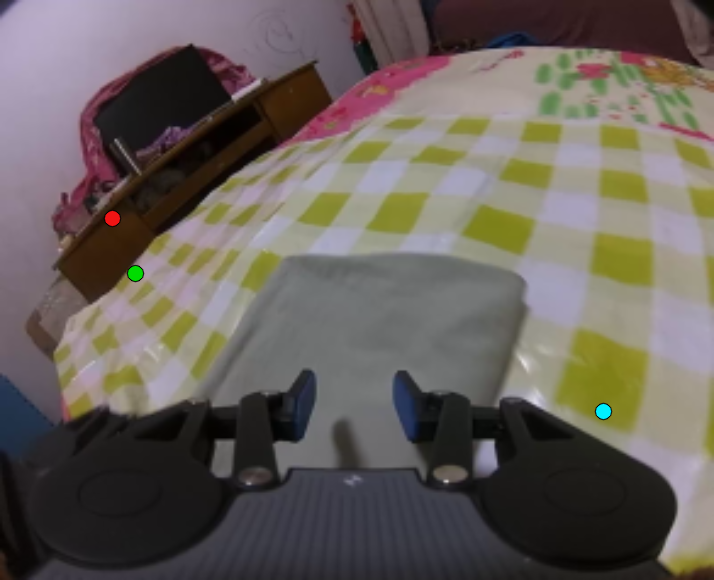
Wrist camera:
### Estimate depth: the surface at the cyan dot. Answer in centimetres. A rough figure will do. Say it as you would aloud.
Thirteen centimetres

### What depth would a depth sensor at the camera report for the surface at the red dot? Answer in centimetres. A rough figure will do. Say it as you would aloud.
Ninety-one centimetres

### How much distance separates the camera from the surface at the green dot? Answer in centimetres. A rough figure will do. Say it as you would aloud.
Fifty-seven centimetres

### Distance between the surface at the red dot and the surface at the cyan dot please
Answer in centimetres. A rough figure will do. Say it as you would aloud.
One hundred twenty-eight centimetres

